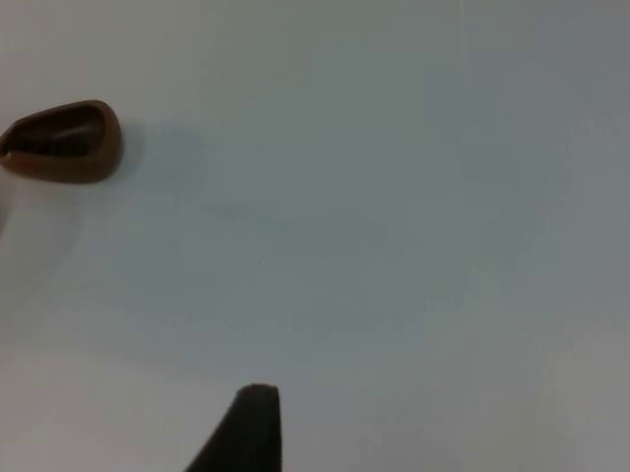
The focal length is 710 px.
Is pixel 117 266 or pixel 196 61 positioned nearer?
pixel 117 266

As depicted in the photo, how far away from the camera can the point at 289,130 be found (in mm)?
584

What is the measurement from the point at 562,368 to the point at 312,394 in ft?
0.500

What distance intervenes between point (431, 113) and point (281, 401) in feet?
0.944

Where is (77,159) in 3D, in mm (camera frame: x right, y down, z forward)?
(-176, -57, 529)

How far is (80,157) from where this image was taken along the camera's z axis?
1.758ft

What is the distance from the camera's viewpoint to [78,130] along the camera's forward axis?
0.563 metres

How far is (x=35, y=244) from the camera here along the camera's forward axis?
1.664ft

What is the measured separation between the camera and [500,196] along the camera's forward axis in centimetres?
53.0

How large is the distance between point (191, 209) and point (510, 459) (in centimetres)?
27.8

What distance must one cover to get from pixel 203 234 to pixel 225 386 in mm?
125

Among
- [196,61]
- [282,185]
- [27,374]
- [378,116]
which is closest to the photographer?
[27,374]

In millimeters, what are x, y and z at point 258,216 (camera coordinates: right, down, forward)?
(-41, -14, 521)

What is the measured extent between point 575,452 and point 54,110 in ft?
1.453

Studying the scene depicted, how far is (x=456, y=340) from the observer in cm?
45.0

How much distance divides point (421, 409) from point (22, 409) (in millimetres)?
235

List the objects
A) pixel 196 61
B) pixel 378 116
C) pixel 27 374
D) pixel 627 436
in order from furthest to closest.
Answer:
pixel 196 61, pixel 378 116, pixel 27 374, pixel 627 436

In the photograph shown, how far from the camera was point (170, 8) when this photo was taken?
70.3 centimetres

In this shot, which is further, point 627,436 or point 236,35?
point 236,35

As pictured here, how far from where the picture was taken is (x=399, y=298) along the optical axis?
1.546ft

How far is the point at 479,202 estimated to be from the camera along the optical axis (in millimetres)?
527

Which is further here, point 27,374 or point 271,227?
point 271,227

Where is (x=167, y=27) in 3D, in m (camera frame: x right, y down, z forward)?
(-0.140, -0.199, 0.682)
